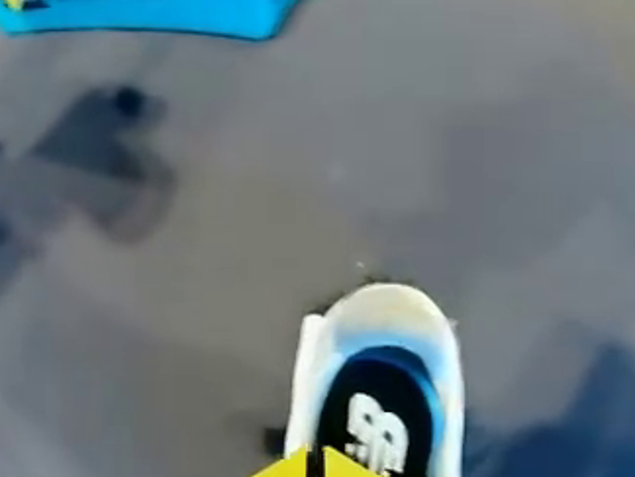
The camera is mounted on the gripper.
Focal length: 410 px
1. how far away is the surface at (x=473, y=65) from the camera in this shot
293 mm
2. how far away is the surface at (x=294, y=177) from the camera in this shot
275 mm
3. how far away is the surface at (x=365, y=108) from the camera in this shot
286 mm
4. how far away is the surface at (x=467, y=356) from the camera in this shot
239 mm
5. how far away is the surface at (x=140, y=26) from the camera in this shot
321 mm
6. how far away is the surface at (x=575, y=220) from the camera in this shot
257 mm
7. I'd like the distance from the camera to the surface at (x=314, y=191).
272 mm
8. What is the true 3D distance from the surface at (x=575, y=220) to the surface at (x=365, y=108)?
171 mm
